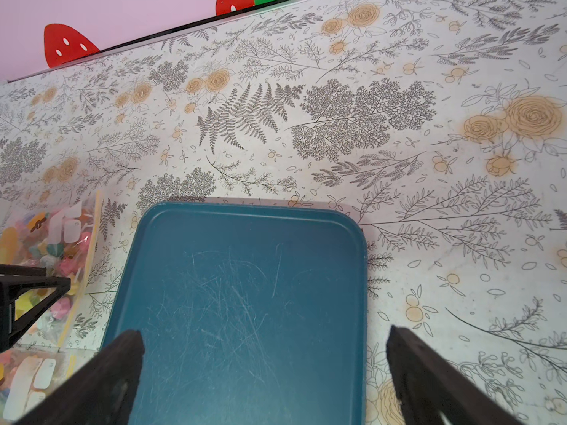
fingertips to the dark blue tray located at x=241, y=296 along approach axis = 5.0 in
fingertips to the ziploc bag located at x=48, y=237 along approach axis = 8.0 in
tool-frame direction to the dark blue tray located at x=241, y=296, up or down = down
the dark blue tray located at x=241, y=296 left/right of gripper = left
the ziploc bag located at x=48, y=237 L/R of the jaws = left
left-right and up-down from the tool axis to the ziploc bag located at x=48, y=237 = left by 10.8 in, down by 3.7 in
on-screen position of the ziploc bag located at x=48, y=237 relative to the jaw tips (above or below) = above
